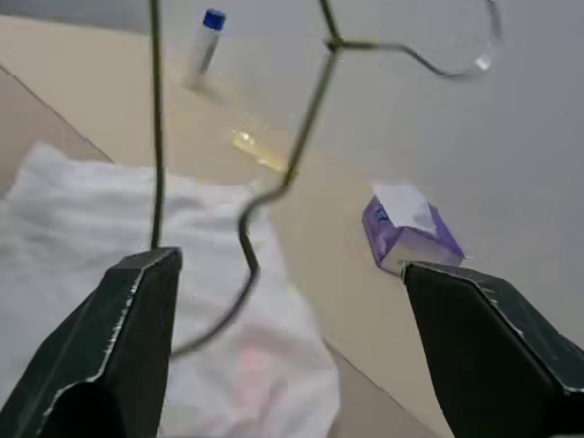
Estimate depth: point column 311, row 395. Use cm. Just the number.

33.1

From this vantage point, how far off is point column 234, row 129 in cm? Just the number.

73.7

So how far away from us is point column 23, row 190 in this picture in cm? Just the number.

37.3

What is the distance between the camera and point column 444, row 375 in cm? Just the number.

8.6

Estimate depth: point column 414, row 201. Use cm. Just the number.

62.9

Depth reading at point column 39, row 308 in cm? Just the number.

27.0

